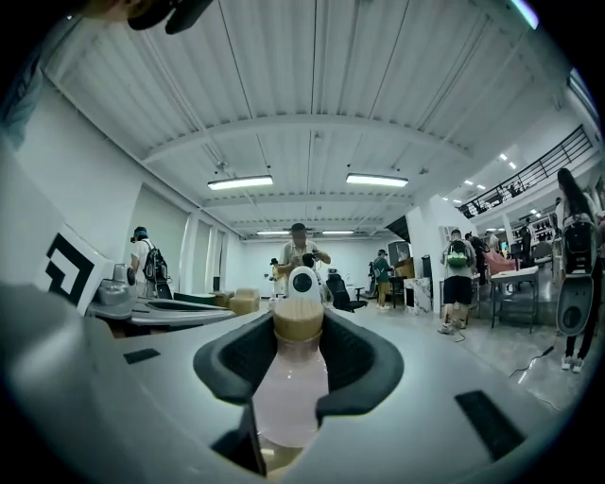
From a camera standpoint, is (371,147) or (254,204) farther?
(254,204)

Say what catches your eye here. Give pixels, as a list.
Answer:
- small container (292,378)
- hall (298,248)

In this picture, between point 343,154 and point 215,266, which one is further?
point 215,266

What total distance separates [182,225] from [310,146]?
3367 mm

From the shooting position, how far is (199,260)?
3.50 meters

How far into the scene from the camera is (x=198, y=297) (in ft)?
7.57

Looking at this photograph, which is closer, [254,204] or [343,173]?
[343,173]

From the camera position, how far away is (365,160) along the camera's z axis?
207.9 cm

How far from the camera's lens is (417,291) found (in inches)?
96.86

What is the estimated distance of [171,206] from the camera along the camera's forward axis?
100.69 inches

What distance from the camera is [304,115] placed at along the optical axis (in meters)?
1.35

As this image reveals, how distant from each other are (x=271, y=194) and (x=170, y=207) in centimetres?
238.2

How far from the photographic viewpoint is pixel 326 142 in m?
1.79

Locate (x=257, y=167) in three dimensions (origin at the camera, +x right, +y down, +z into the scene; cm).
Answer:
(-73.3, -124.0, 226.8)

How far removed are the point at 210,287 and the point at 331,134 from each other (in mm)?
4670

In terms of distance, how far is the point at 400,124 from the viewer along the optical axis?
133.4 cm

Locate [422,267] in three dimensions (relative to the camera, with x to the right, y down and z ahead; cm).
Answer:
(311.8, 73.1, 296.2)

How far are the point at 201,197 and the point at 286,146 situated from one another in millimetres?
2512
